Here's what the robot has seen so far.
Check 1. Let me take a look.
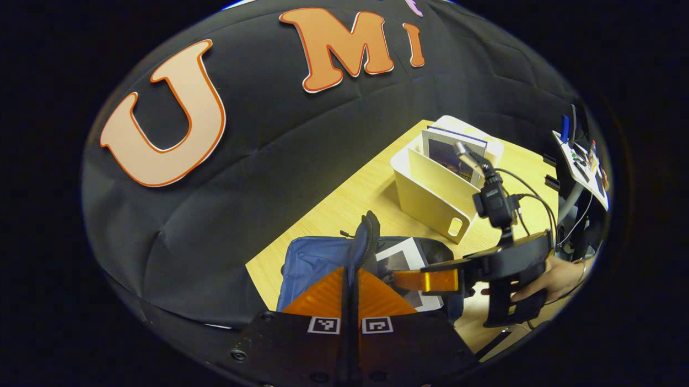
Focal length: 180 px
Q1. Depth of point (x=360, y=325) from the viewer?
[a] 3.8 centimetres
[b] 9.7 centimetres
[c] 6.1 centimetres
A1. c

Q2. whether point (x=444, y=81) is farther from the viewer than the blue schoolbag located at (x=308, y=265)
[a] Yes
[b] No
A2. a

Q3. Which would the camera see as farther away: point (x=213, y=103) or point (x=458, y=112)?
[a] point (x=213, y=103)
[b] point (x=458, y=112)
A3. b

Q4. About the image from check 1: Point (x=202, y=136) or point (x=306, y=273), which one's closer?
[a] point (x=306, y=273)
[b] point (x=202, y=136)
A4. b

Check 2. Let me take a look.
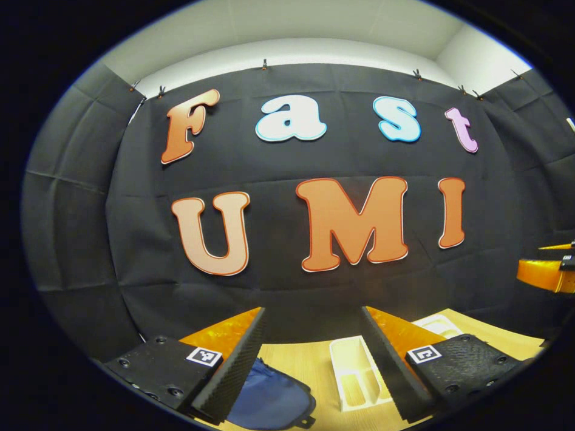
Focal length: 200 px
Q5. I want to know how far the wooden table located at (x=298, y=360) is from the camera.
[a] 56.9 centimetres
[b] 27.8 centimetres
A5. a

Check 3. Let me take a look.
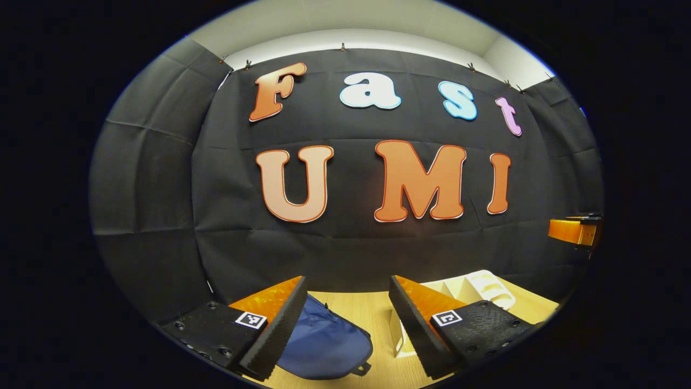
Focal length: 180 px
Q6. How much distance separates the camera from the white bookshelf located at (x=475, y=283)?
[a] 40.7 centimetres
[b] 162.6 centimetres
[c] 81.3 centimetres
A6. a

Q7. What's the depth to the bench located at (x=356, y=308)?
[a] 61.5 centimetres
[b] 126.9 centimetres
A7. a

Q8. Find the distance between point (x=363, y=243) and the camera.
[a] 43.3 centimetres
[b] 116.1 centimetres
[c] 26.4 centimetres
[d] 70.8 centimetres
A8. d

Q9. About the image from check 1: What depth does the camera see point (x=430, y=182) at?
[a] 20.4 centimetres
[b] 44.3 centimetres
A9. b

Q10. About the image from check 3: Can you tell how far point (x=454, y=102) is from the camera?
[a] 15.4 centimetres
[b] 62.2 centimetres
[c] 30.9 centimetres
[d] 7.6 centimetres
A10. b

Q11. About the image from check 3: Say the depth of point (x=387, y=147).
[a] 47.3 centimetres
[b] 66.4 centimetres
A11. b

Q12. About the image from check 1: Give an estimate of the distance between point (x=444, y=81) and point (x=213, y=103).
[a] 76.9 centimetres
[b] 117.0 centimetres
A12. b

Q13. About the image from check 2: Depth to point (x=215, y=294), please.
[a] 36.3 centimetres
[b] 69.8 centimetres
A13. b

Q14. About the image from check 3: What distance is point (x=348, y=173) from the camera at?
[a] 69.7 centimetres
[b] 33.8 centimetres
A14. a

